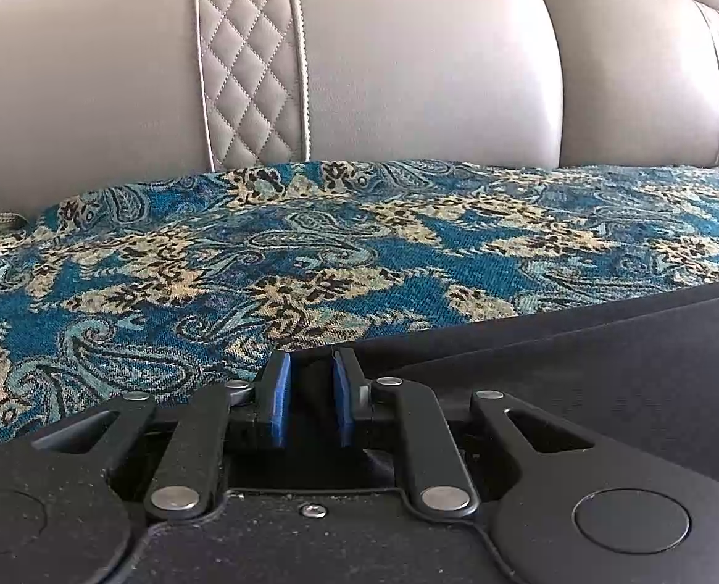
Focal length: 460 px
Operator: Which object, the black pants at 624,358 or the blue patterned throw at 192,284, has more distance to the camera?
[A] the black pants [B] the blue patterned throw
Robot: [B]
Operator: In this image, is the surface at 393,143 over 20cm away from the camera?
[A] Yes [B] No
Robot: [A]
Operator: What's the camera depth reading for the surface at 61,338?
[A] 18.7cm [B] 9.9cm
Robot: [A]
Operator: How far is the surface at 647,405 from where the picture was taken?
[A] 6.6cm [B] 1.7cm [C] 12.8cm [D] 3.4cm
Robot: [C]
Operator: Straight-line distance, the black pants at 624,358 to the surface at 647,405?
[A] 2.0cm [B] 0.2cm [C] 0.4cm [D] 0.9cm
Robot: [A]
